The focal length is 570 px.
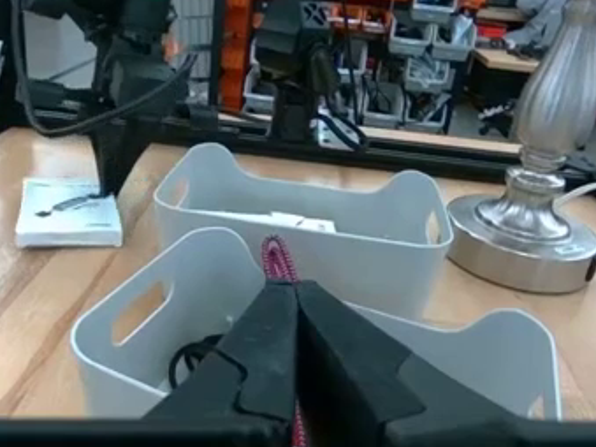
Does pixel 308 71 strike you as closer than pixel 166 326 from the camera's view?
No

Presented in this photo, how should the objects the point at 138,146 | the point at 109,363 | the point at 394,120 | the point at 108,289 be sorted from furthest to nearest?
the point at 394,120, the point at 138,146, the point at 108,289, the point at 109,363

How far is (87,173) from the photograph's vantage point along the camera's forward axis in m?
0.58

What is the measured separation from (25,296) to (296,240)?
0.20 m

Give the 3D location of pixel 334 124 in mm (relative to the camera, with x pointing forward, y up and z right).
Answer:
(714, 124, 43)

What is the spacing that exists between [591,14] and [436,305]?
246mm

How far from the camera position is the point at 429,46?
2053 millimetres

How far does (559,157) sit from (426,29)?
170.9 cm

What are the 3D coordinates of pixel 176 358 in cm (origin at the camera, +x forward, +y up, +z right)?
(33.3, -7.9, -7.2)

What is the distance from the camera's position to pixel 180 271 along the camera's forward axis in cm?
32.4

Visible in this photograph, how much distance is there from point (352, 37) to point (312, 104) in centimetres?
165.1

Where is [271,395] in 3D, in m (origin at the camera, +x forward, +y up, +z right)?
(0.064, -0.019, -0.003)

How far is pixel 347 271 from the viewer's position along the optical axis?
39.7 cm

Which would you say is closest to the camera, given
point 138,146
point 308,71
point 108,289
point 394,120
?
point 108,289

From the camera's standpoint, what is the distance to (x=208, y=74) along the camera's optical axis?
260.3cm

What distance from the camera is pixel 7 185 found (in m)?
0.54

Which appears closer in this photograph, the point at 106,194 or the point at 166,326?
the point at 166,326

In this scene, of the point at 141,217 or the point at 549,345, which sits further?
the point at 141,217

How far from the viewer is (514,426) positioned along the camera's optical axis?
3.7cm

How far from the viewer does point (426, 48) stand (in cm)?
205.5

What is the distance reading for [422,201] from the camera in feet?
1.54

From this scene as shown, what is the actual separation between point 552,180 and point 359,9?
1.86m
